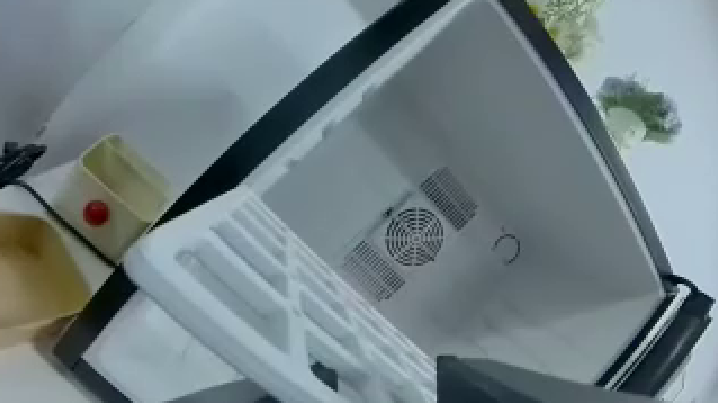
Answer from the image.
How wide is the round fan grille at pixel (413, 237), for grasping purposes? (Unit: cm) 7.6 centimetres.
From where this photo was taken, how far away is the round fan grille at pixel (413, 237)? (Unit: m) 0.439 metres.
